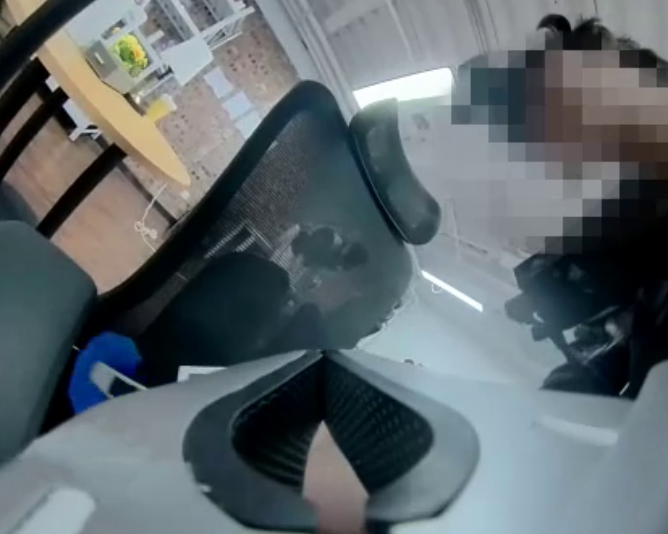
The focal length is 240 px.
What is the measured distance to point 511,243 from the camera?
7.923 feet

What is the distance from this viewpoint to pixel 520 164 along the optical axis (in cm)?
172.2

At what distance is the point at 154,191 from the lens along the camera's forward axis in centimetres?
184.3

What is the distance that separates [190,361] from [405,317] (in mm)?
4294

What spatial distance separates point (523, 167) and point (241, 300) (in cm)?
240.8

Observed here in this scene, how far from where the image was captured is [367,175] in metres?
0.433

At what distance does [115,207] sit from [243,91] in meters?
1.651

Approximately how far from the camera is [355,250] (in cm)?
47.1

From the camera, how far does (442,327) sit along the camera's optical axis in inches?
156.65

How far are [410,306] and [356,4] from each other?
14.126 feet

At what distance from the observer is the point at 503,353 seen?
3.449 meters

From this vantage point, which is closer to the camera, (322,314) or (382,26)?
(322,314)

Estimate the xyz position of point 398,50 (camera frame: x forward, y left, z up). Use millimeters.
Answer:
(1598, -612, 1843)

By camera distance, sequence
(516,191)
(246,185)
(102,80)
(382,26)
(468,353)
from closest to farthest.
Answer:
(246,185) → (102,80) → (382,26) → (516,191) → (468,353)

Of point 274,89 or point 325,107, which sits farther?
point 274,89

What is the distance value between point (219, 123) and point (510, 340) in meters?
4.728

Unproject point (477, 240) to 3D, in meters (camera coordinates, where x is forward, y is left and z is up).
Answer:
(2.842, -1.802, 0.286)

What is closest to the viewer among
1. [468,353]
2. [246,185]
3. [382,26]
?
[246,185]

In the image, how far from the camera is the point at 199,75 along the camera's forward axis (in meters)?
1.663

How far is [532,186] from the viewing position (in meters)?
1.769

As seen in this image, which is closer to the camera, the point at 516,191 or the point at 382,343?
the point at 516,191

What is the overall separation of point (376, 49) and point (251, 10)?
46.51 inches

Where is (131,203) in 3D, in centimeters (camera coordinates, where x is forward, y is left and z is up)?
(152.9, 161.1, 45.7)
